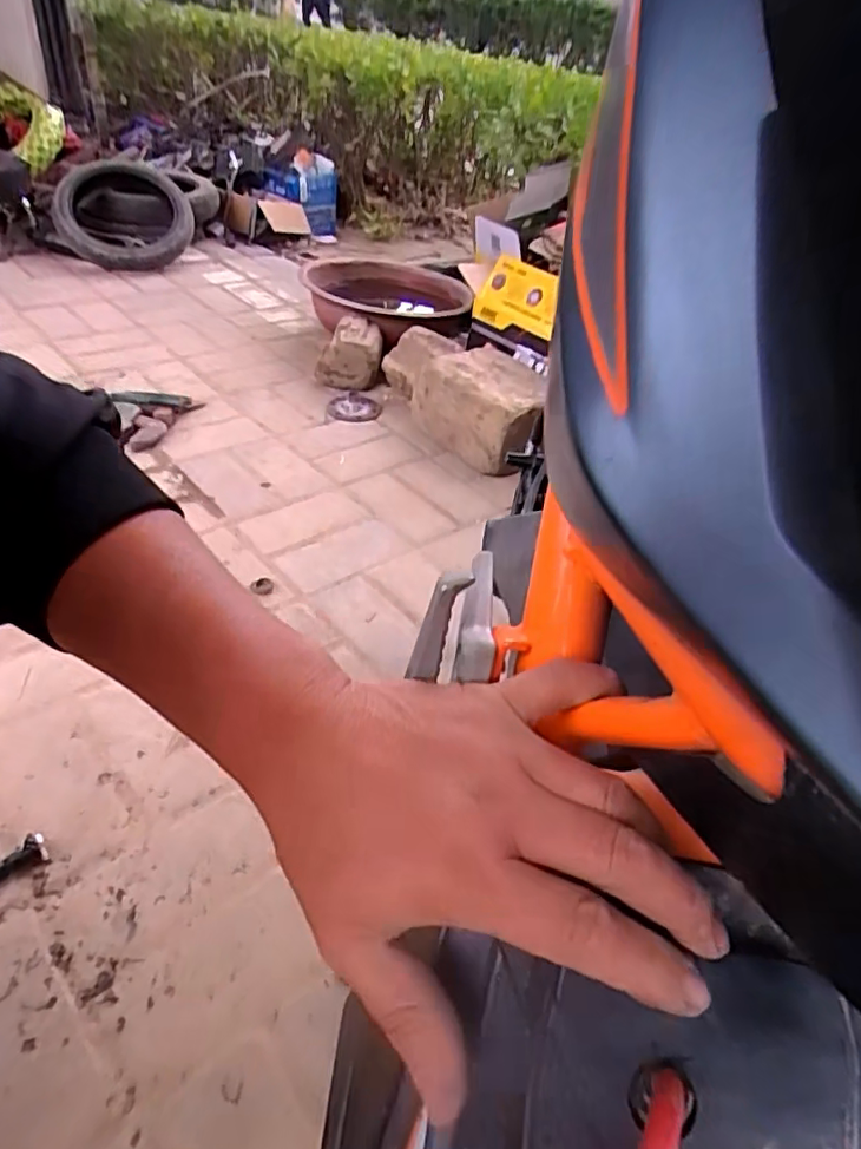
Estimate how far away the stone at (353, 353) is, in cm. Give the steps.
Edges: (349, 314), (349, 391)
Real span: about 15.9 cm
Span in pixels = 391 - 314 = 77 px
Focal length: about 690 px
Depth = focal length * real span / span in pixels = 690 * 15.9 / 77 = 142.5 cm
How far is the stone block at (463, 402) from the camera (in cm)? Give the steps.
Edges: (386, 355), (528, 440)
Real span: about 31.4 cm
Span in pixels = sqrt((528 - 386)^2 + (440 - 355)^2) = 165 px
Depth = focal length * real span / span in pixels = 690 * 31.4 / 165 = 131.3 cm
